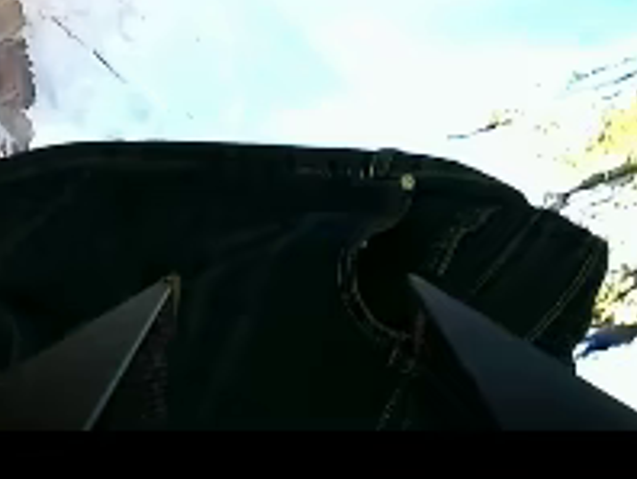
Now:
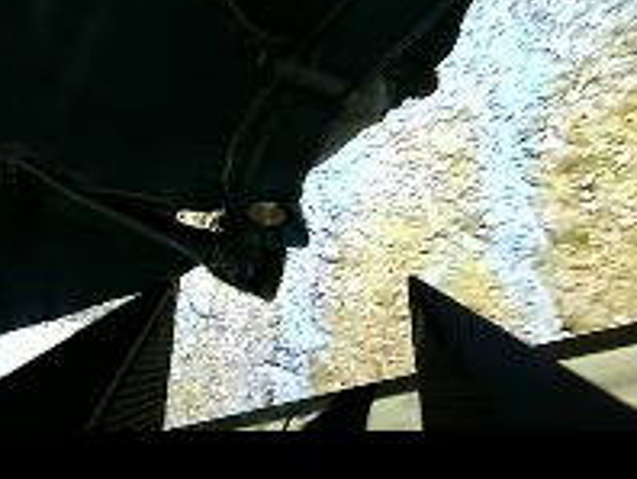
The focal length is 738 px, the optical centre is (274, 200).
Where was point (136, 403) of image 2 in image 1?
on the gripper
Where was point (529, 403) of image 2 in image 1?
on the gripper
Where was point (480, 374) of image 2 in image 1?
on the gripper
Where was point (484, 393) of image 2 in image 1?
on the gripper
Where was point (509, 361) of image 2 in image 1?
on the gripper
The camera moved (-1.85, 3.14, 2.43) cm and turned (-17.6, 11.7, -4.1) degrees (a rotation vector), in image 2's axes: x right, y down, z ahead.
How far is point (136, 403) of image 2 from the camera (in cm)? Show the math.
Same point in image 1: it moves with the camera, so can't triangulate
Depth by eye ≈ 13.6 cm
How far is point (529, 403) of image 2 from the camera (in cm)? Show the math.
Same point in image 1: it moves with the camera, so can't triangulate
Depth by eye ≈ 10.8 cm
